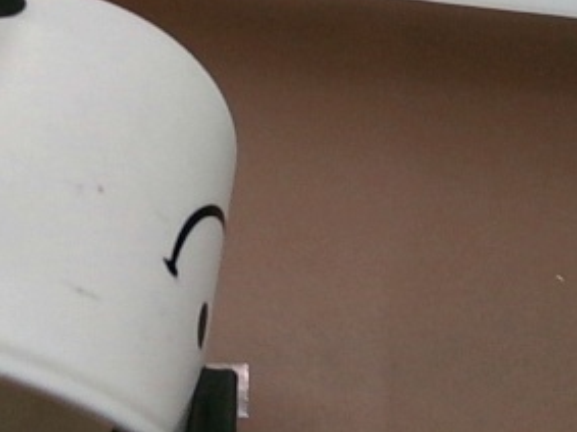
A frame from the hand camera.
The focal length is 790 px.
Can you tell if the spot at pixel x=463, y=263 is more than 40 in away from the camera?
a) Yes
b) No
b
Can you tell if the spot at pixel x=107, y=35 is more than 4 in away from the camera?
a) No
b) Yes
b
Can you tell if the spot at pixel x=160, y=88 is more than 3.2 in away from the camera?
a) No
b) Yes
b
Can you tell if the spot at pixel x=531, y=388 is more than 12 in away from the camera?
a) No
b) Yes
b
Can you tell if the spot at pixel x=176, y=329 is more than 10 in away from the camera?
a) Yes
b) No
b
Can you tell if the spot at pixel x=237, y=345 is more than 14 in away from the camera?
a) No
b) Yes
b
